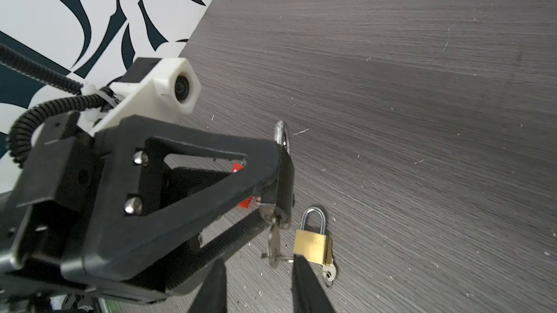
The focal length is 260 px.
Given the gripper's current pointing direction, how far ahead of the fingertips is the brass padlock? 12.8 centimetres
How much do the fingers need to go left or right to get in line with the brass padlock? right: 5.7 centimetres
